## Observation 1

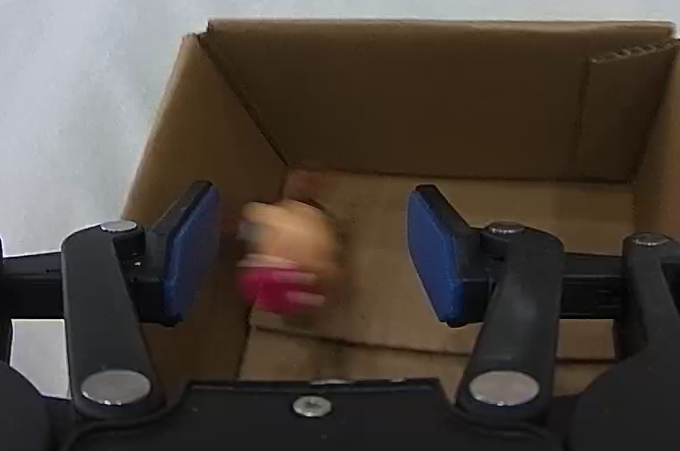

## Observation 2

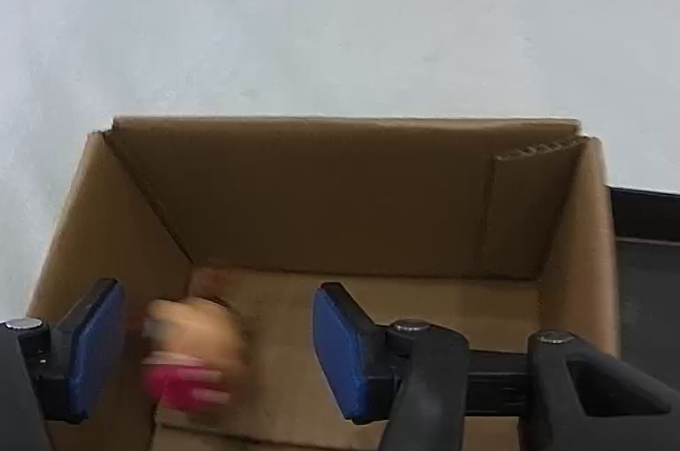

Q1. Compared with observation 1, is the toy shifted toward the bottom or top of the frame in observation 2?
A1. bottom

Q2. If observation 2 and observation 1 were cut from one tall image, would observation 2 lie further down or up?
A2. up

